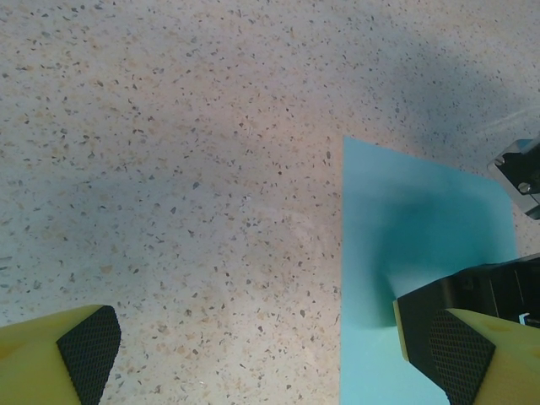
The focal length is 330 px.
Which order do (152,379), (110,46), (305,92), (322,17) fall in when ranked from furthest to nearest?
(322,17)
(305,92)
(110,46)
(152,379)

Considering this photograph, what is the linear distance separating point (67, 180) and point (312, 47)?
18.7cm

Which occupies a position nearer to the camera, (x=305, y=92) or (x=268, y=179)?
(x=268, y=179)

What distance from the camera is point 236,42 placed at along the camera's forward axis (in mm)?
216

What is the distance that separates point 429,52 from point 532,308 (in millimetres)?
242

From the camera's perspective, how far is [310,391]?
18.6 cm

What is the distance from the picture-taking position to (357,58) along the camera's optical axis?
260mm

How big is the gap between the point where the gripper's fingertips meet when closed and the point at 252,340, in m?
0.095

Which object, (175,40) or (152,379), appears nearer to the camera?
(152,379)

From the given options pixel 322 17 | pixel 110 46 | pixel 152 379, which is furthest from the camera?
pixel 322 17

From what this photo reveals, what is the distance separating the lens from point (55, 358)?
0.068 meters

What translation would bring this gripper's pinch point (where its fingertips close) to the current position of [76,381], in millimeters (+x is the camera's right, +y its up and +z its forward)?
(-46, -7, -18)

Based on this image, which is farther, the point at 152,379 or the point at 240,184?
the point at 240,184

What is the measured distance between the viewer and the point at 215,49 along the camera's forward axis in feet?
0.682

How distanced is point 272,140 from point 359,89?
0.306 feet

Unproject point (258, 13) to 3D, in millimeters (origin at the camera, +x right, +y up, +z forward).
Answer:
(-8, 132, 228)

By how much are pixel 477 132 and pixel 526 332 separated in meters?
0.286

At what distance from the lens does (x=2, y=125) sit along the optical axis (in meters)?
0.152

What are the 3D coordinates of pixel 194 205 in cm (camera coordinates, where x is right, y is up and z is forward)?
(-4.2, -0.2, 18.1)

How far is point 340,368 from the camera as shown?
0.644ft

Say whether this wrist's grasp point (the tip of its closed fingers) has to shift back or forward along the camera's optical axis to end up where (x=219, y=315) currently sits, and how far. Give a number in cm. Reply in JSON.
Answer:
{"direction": "forward", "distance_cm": 8.1}

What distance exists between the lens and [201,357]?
166mm

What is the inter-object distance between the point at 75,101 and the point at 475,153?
1.036 ft

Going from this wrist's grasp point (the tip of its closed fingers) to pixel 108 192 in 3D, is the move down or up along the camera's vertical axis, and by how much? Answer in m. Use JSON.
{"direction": "up", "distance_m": 0.039}

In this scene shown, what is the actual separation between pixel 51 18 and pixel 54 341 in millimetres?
176

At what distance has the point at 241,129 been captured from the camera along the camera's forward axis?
20.3cm

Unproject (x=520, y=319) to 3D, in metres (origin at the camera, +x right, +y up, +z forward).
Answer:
(0.115, -0.054, 0.150)
